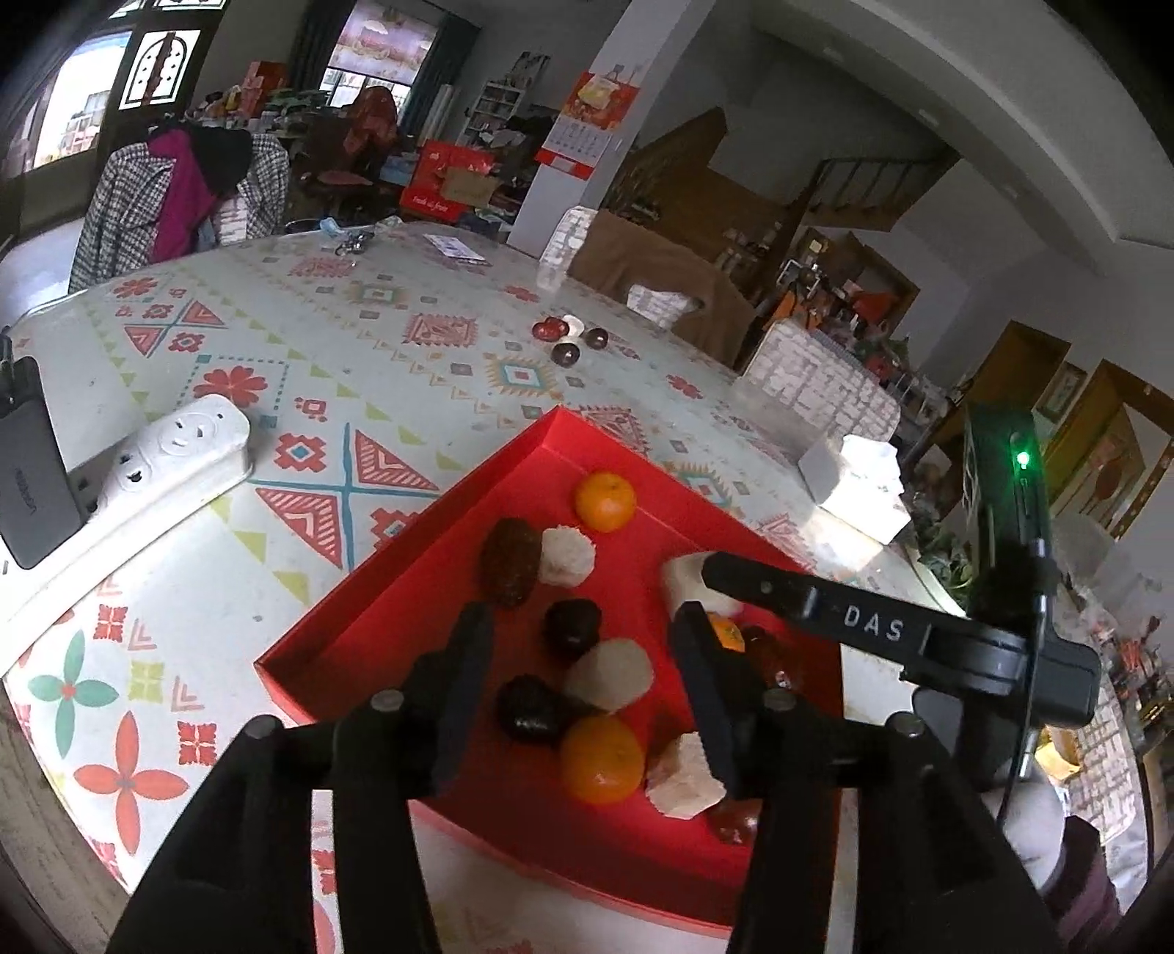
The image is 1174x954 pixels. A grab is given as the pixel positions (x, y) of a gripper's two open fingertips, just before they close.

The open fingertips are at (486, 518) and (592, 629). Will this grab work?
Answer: No

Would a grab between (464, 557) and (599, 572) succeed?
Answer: Yes

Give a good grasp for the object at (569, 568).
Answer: [[463, 563], [599, 567]]

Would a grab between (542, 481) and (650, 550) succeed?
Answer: Yes

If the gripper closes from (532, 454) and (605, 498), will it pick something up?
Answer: No

